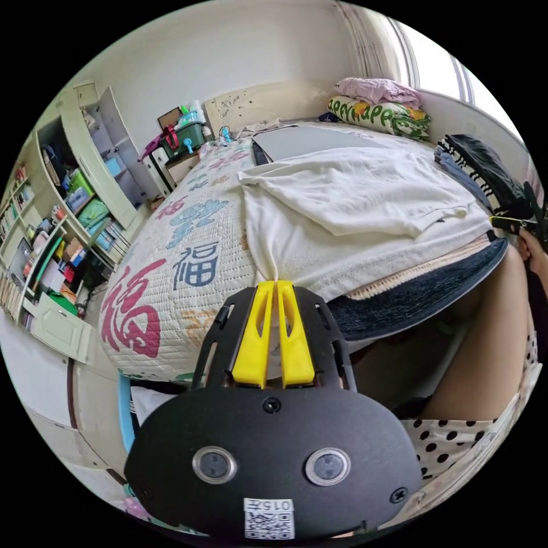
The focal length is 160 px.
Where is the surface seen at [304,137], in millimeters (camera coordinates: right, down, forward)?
(183, -893, 763)

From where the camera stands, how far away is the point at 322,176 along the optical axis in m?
0.347

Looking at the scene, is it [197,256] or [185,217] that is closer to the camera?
[197,256]

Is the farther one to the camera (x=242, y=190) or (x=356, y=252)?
(x=242, y=190)

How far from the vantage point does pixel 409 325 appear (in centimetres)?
14.9

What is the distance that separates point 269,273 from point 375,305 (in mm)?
163

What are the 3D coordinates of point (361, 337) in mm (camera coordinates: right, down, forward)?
(104, 70, 172)

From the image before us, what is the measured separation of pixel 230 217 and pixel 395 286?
0.392 metres

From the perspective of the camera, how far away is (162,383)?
0.425 meters

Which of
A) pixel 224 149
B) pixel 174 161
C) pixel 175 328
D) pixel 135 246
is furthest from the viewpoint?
pixel 174 161

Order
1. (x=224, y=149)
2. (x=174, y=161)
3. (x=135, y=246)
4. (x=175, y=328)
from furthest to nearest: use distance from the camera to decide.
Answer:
(x=174, y=161)
(x=224, y=149)
(x=135, y=246)
(x=175, y=328)

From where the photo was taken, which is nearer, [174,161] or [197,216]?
[197,216]

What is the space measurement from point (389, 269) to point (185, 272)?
0.365 m

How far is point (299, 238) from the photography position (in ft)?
0.883

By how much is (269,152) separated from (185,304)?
2.641 ft

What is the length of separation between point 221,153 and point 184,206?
42.62 inches

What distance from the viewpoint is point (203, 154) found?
1623 millimetres

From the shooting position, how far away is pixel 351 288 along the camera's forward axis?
0.683 ft

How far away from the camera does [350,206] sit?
0.855ft

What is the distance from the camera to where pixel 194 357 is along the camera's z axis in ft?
0.921

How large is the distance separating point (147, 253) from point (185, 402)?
19.64 inches

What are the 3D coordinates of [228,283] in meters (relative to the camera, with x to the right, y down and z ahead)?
(-0.081, 0.007, 0.271)

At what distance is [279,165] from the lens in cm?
44.6
